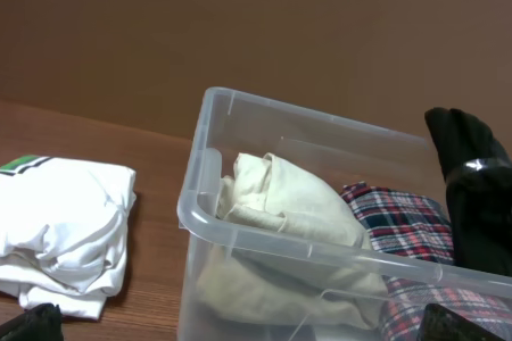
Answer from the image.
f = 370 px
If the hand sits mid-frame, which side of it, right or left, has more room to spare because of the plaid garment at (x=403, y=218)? Left
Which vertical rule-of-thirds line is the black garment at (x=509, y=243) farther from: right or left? Left
